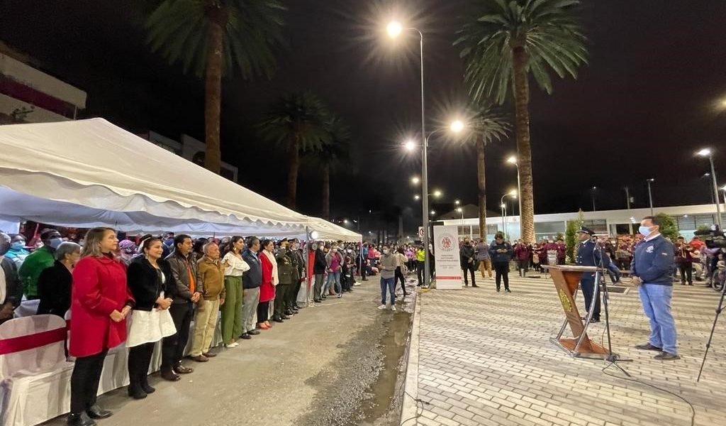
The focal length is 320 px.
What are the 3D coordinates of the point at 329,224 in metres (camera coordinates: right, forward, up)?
(-1.36, 13.05, -0.44)

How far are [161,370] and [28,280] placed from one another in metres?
2.38

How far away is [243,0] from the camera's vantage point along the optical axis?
14086 mm

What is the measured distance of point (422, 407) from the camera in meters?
3.41

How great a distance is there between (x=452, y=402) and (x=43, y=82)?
31.9 m

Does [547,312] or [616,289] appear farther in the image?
[547,312]

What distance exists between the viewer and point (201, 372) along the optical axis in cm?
474

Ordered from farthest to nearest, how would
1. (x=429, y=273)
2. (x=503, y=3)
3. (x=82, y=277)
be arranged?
(x=503, y=3) → (x=429, y=273) → (x=82, y=277)

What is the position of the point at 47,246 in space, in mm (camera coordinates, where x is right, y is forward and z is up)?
(-4823, 4953, -515)

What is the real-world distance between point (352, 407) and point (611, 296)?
10.7 meters

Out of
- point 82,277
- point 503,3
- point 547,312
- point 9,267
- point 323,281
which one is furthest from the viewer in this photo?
point 503,3

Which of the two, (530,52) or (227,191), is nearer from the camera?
(227,191)

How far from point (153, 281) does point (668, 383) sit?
20.7ft

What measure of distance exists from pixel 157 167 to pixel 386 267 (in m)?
6.09

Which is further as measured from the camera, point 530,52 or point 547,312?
point 530,52

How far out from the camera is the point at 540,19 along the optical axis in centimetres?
1700

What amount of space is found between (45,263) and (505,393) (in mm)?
6501

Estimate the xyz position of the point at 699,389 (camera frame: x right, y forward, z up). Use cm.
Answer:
(382, 368, -200)

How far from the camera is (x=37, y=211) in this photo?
584 cm

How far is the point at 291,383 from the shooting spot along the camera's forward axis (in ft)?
14.1

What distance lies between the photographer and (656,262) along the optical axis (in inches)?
191

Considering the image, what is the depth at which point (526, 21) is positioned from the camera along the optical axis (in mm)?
16781

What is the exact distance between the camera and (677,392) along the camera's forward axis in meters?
3.60
